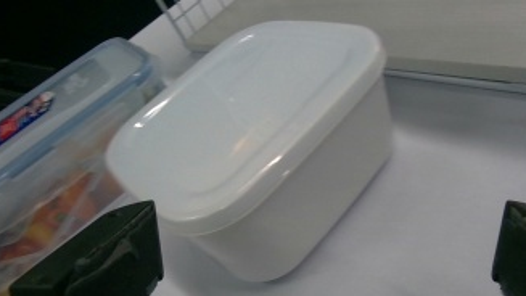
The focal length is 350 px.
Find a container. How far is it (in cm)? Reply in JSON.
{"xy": [246, 190], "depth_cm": 12.5}
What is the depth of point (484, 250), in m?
0.141
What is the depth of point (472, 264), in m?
0.140
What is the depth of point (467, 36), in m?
0.206
